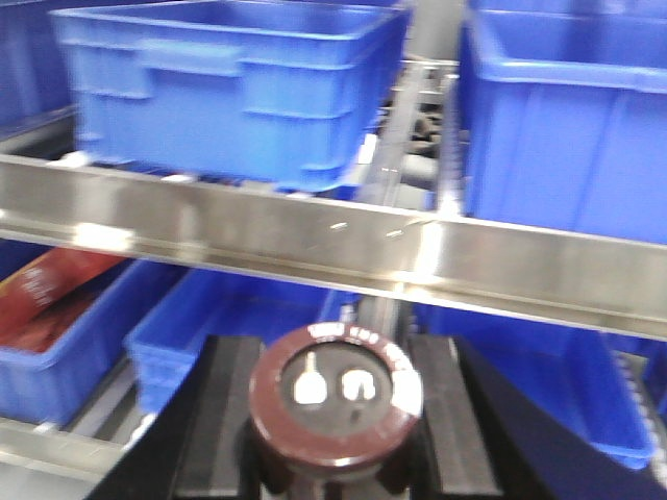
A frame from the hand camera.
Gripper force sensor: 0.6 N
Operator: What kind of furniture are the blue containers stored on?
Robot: a shelving rack
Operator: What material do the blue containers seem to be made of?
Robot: plastic
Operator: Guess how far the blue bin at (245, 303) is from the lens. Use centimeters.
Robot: 122.2 cm
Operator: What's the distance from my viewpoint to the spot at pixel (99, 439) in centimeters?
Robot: 92.1 cm
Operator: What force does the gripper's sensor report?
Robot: 0.6 N
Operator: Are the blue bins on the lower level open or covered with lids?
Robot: open
